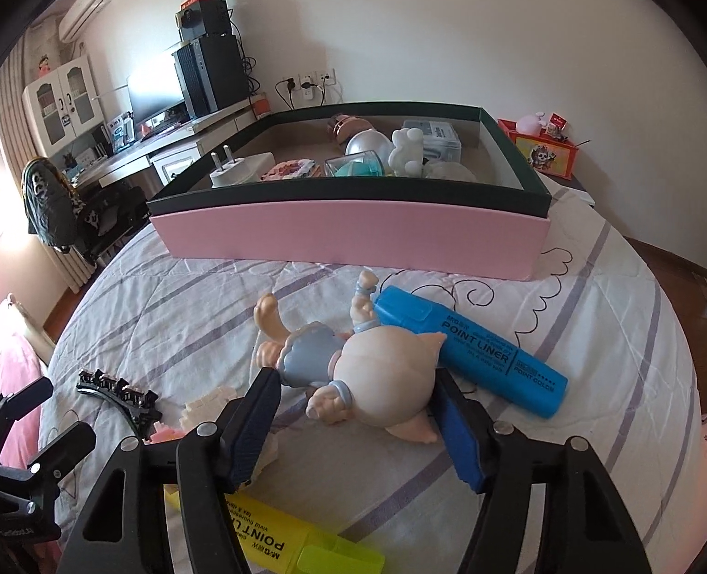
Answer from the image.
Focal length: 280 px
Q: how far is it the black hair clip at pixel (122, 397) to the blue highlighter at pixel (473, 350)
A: 18.7 cm
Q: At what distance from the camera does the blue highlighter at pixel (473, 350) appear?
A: 11.2 cm
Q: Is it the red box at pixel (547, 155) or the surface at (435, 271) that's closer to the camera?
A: the surface at (435, 271)
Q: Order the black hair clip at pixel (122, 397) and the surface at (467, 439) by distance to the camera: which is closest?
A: the surface at (467, 439)
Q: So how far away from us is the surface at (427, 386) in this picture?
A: 8.9 cm
